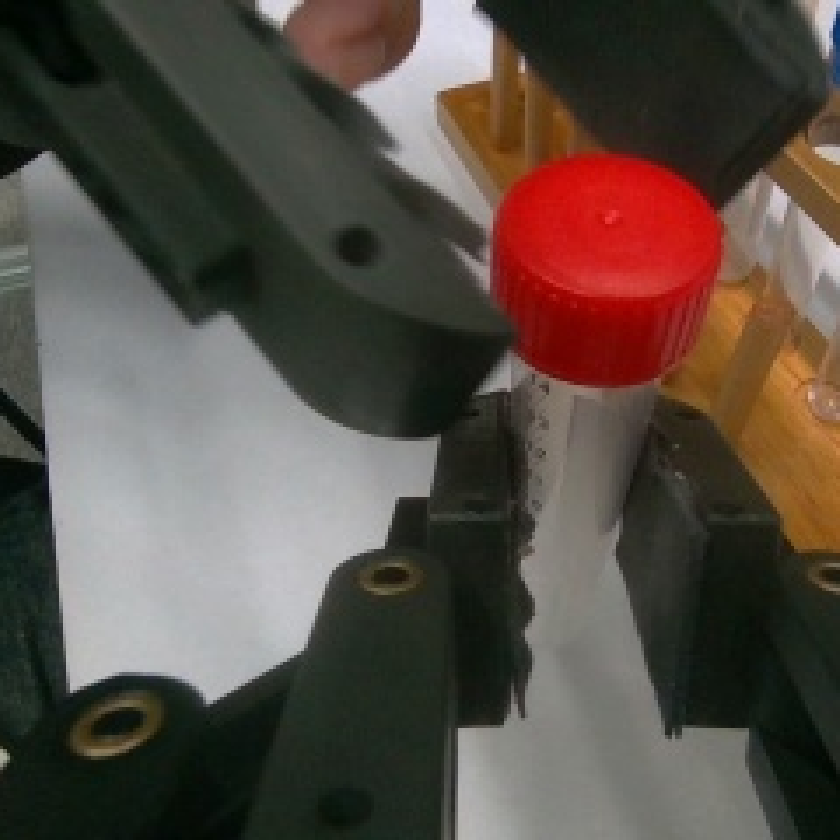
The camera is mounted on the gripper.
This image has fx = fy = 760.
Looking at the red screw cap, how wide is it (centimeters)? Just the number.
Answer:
1.6
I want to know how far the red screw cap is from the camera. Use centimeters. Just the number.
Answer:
5.6
